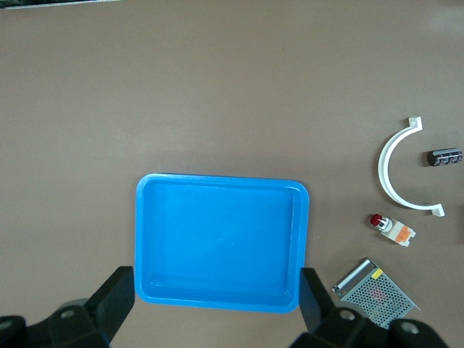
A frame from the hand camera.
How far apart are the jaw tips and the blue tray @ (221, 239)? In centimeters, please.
42 centimeters.
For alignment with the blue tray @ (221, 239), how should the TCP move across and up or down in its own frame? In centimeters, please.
2 centimeters to the left, then 10 centimeters down.
